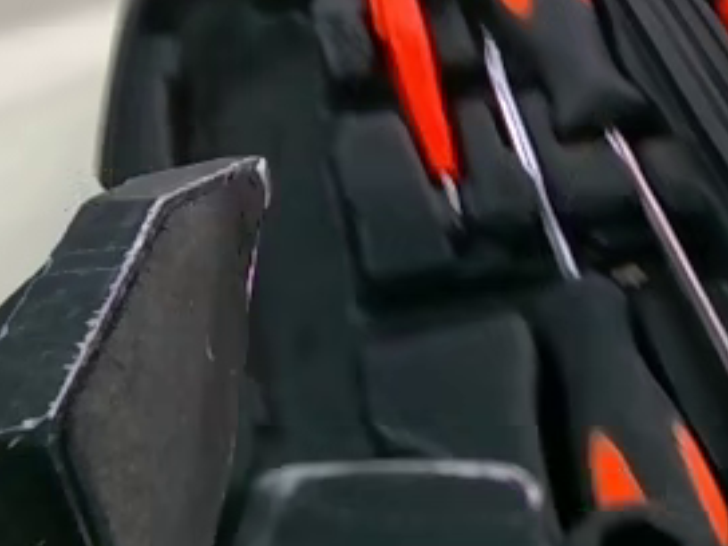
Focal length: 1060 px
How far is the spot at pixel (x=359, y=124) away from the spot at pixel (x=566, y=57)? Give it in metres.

~0.059 m.

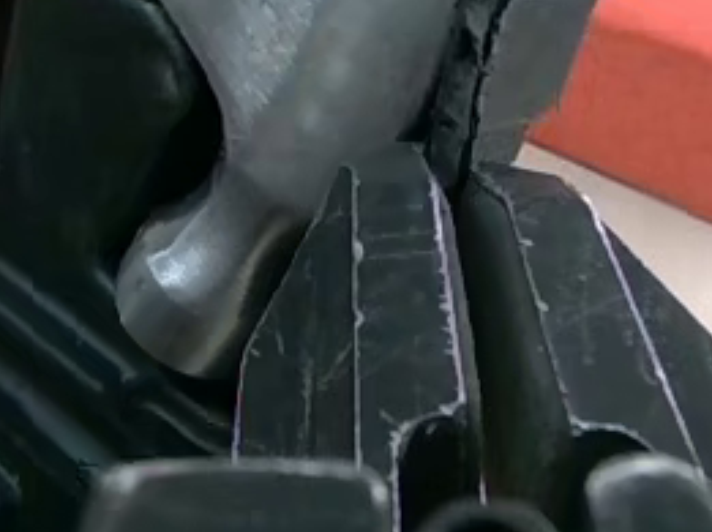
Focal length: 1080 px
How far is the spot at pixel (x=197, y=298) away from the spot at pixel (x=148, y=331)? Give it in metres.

~0.010 m.

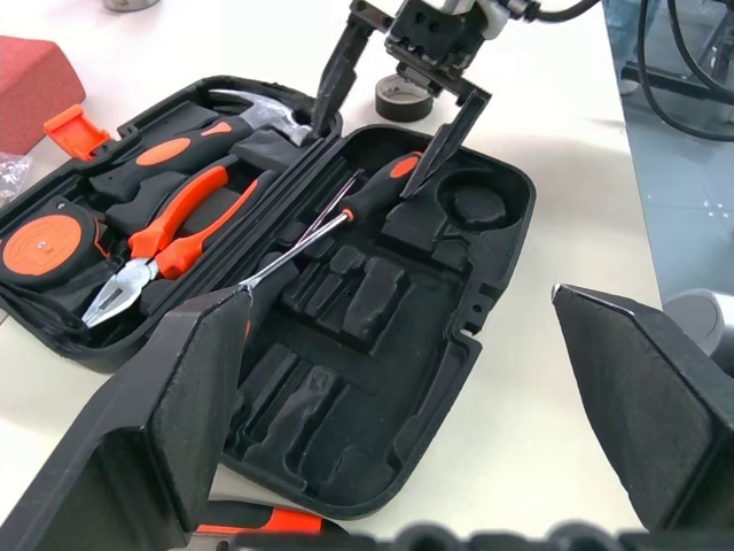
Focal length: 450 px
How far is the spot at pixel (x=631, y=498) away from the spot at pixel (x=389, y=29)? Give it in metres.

~0.258 m.

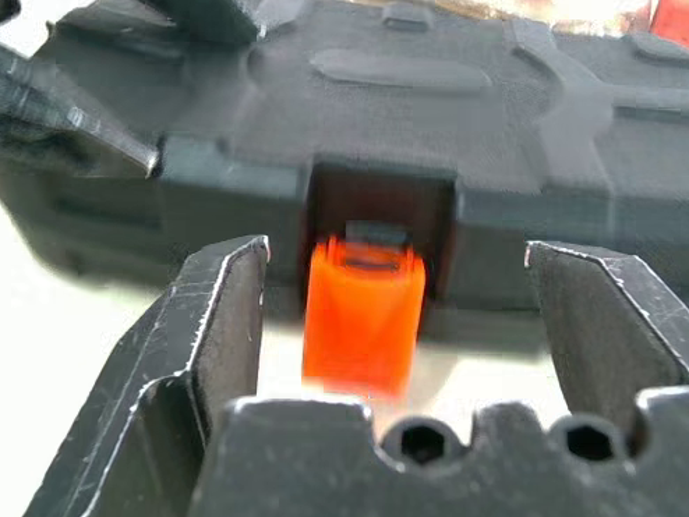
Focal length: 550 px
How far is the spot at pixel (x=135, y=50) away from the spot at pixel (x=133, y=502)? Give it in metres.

~0.154 m.

